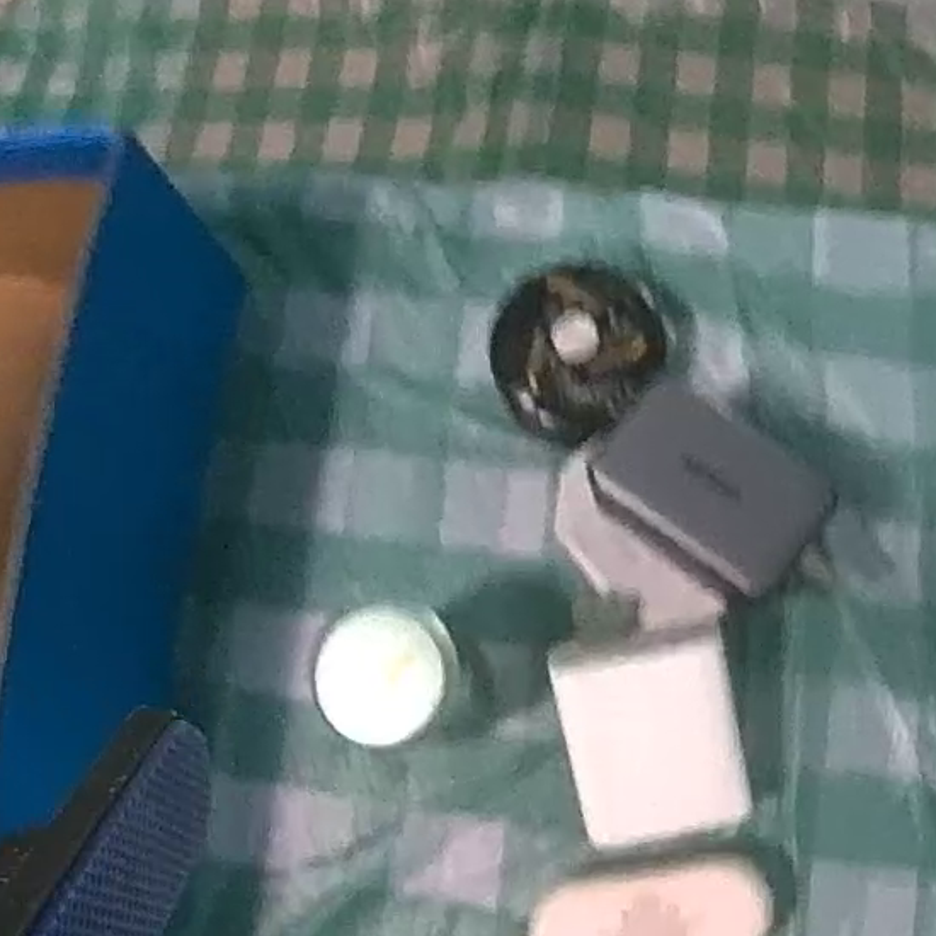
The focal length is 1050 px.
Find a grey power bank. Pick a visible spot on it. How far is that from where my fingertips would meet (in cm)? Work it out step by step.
Where the fingertips would meet: pixel (593, 737), depth ≈ 12.9 cm
Grey power bank: pixel (688, 472), depth ≈ 29.3 cm
Forward = object depth − fingertip depth = 29.3 − 12.9 = 16.4 cm
Right of the fingertips ≈ 2.8 cm
Down from the fingertips ≈ -3.0 cm
Straight-line distance = √(forward² + right² + down²) = √(16.4² + 2.8² + (-3.0)²) = 16.9 cm
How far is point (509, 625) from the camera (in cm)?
34.3
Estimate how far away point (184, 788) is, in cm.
10.2
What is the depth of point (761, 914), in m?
0.286
